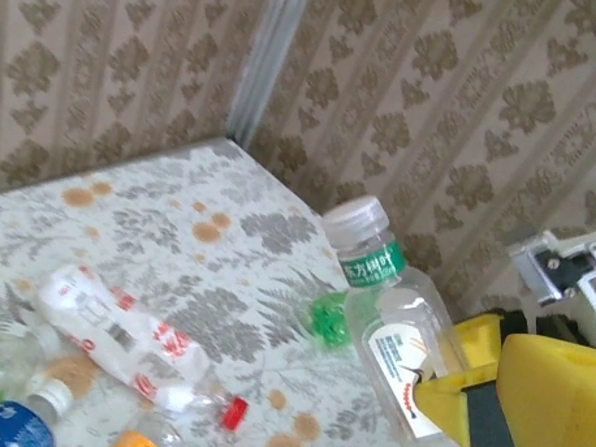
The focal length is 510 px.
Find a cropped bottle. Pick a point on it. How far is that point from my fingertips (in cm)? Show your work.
Where the fingertips would meet: at (239, 365), depth ~ 9.4 cm
Cropped bottle: at (400, 327), depth ~ 30.7 cm
Ahead = object depth - fingertip depth = 30.7 - 9.4 = 21.3 cm
Right of the fingertips ~ 10.2 cm
Down from the fingertips ~ 5.6 cm
Distance = sqrt(ahead**2 + right**2 + down**2) = sqrt(21.3**2 + 10.2**2 + 5.6**2) = 24.3 cm
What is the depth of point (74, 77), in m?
0.651
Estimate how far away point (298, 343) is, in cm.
60.2
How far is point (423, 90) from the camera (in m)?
0.737
